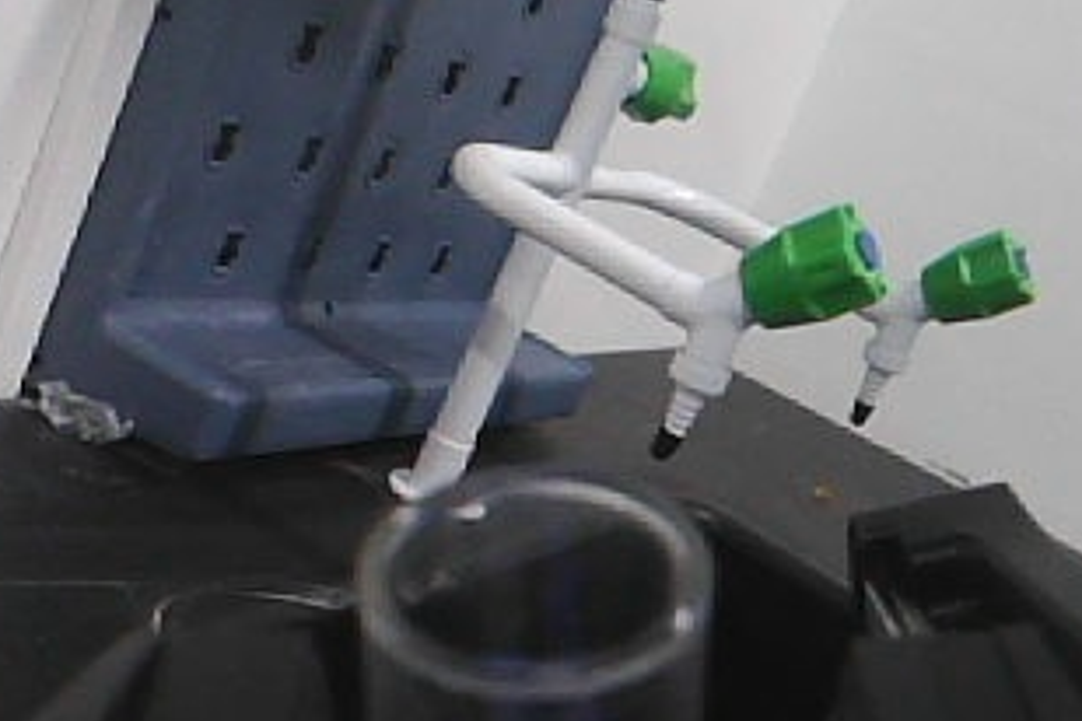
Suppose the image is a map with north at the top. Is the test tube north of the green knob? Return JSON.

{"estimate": "no"}

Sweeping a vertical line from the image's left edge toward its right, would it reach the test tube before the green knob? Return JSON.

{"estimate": "yes"}

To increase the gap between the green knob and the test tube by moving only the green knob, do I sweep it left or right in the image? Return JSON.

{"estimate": "right"}

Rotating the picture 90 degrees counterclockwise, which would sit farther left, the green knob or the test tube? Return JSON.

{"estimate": "the green knob"}

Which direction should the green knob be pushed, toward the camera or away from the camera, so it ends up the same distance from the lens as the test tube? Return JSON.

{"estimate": "toward the camera"}

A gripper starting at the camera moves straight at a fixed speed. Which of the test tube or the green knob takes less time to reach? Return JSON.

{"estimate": "the test tube"}

